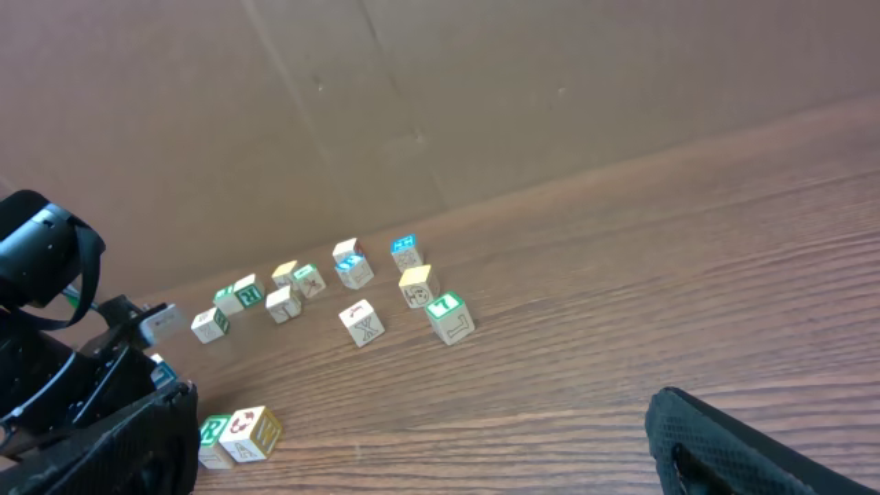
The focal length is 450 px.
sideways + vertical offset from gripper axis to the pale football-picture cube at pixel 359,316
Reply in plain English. It's 7.6cm to the left and 17.0cm down in the gripper's frame.
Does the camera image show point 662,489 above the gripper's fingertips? No.
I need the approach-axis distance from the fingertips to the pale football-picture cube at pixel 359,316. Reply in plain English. Around 29.2cm to go.
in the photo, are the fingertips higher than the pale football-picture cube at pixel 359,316 No.
